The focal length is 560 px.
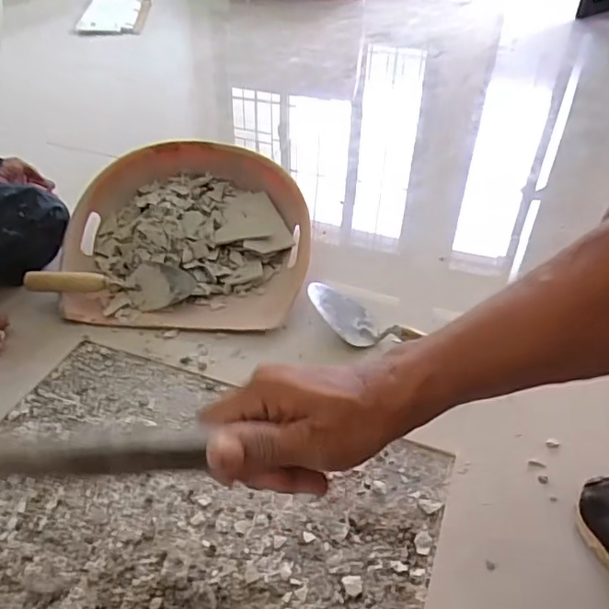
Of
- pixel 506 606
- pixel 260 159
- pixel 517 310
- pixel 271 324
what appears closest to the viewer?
pixel 517 310

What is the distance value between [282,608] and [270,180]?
731mm

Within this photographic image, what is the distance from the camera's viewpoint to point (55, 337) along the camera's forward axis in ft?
2.952

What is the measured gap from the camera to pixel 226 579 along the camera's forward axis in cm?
62.1

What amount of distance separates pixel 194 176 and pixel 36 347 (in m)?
0.445

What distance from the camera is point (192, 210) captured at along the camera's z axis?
3.414 ft

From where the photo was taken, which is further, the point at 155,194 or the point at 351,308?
the point at 155,194

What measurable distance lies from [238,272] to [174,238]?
127 millimetres

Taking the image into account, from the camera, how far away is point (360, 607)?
60.4 centimetres

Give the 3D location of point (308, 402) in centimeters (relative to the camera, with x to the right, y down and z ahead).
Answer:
(0.2, 5.8, 33.4)

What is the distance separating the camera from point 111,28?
2.404 m

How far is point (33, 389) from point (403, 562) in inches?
22.32

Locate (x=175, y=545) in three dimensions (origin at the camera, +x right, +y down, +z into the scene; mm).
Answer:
(-149, 278, 650)

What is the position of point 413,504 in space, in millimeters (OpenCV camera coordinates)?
(136, 249, 700)

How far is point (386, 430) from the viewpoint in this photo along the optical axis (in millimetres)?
351

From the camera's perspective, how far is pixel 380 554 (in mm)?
653

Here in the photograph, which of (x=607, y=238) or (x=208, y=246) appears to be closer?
(x=607, y=238)

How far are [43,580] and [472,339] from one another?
1.783ft

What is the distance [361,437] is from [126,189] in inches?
35.58

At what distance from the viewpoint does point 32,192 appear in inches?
37.10

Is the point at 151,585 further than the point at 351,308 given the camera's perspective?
No

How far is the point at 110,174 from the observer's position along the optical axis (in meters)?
1.074

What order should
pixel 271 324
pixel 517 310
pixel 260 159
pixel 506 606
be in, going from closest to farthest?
1. pixel 517 310
2. pixel 506 606
3. pixel 271 324
4. pixel 260 159
